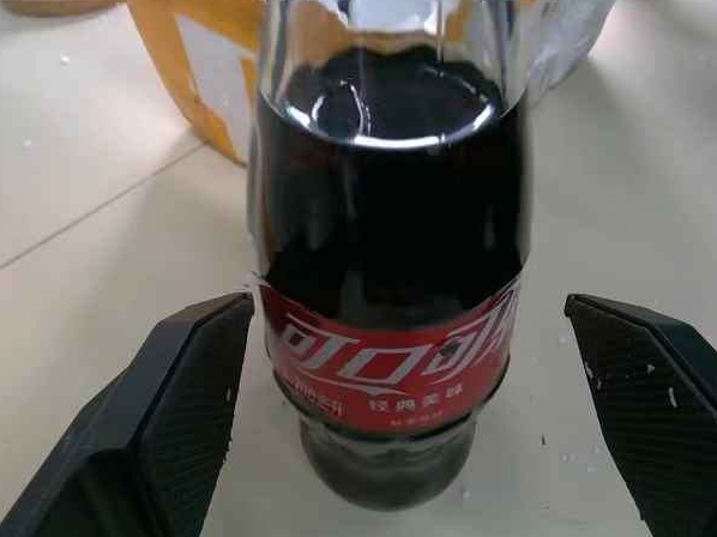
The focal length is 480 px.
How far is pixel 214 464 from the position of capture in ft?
0.26

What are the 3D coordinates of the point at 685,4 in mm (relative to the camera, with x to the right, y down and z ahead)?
(247, -201, 350)

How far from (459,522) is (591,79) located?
0.890 ft

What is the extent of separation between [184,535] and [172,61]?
207 millimetres

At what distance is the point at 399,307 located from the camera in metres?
0.08

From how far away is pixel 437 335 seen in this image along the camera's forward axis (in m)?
0.08

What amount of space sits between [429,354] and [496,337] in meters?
0.02

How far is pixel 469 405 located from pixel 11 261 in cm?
21.8

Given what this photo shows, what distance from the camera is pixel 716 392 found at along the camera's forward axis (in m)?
0.06

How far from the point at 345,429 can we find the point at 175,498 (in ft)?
0.14

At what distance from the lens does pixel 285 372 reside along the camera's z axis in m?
0.10

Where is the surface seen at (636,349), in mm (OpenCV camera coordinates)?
(46, 14, 77)

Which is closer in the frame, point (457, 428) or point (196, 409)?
point (196, 409)

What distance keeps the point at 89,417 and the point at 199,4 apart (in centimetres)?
16.3

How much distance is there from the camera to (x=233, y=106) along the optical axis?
204mm

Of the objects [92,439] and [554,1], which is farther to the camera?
[554,1]

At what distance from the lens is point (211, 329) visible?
80 millimetres

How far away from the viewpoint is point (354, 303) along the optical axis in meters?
0.08

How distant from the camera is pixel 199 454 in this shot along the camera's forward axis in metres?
0.07

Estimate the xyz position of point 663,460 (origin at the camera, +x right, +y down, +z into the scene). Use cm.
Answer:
(4.6, 2.9, 7.0)

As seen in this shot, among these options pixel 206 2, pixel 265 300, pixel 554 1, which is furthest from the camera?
pixel 554 1

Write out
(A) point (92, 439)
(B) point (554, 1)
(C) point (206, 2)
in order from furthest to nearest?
(B) point (554, 1) → (C) point (206, 2) → (A) point (92, 439)

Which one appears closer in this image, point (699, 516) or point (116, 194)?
point (699, 516)
